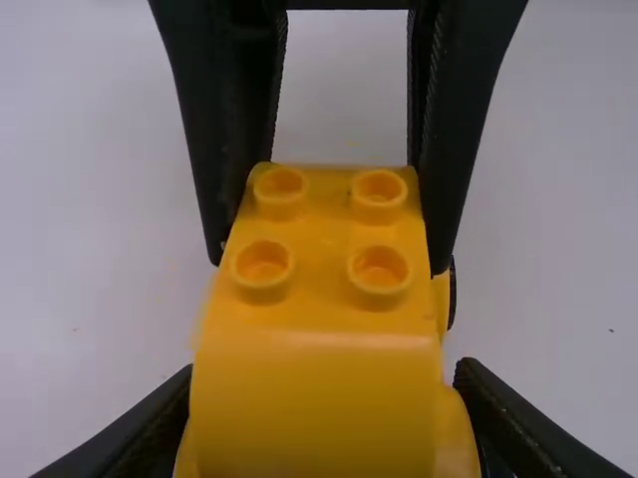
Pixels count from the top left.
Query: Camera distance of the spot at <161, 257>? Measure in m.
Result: 0.140 m
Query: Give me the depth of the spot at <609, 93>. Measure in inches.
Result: 7.3 in
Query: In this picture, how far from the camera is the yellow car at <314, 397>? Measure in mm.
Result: 53 mm
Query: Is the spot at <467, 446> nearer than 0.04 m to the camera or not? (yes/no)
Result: no
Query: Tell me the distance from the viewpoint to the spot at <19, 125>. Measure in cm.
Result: 19.8 cm
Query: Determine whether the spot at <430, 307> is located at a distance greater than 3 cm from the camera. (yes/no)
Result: yes
